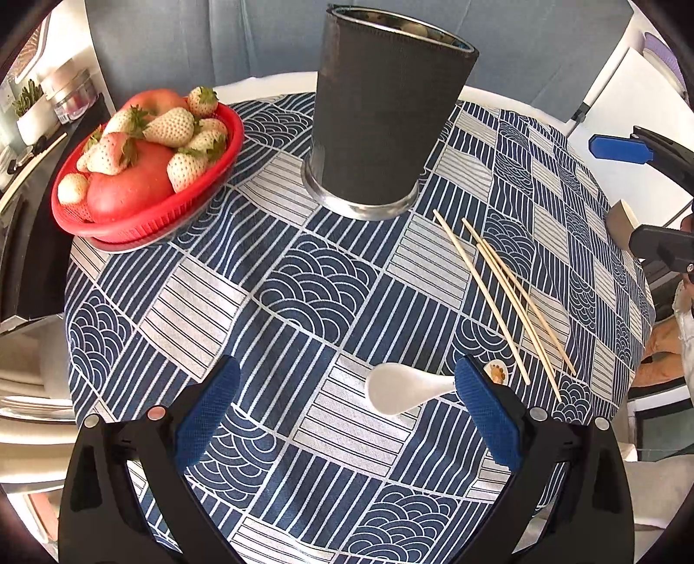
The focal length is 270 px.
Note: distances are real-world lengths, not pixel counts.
distance from pixel (289,365) to pixel (237,221) is roughly 0.122 m
The Euclidean distance from pixel (503,448) to pixel (305,117) measures 0.348 m.
The distance from the camera to pixel (350,480) is 0.147 m.
